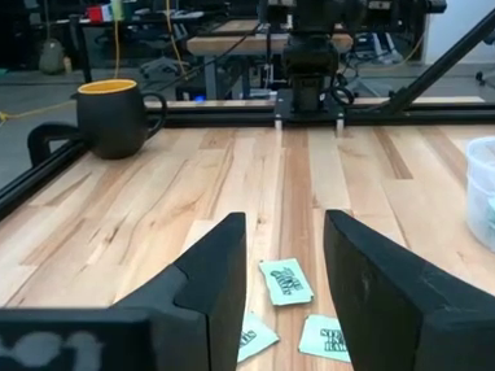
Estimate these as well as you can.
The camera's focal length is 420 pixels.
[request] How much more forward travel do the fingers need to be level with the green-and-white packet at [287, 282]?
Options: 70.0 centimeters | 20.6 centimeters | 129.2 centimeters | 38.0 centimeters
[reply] 20.6 centimeters
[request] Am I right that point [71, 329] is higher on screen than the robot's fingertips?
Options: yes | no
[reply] no
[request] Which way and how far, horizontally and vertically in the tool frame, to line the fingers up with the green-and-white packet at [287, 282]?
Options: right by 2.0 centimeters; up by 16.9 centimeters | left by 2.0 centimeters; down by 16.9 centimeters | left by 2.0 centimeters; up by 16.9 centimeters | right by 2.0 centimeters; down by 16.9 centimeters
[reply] right by 2.0 centimeters; down by 16.9 centimeters
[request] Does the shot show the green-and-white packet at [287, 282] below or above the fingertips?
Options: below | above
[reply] below
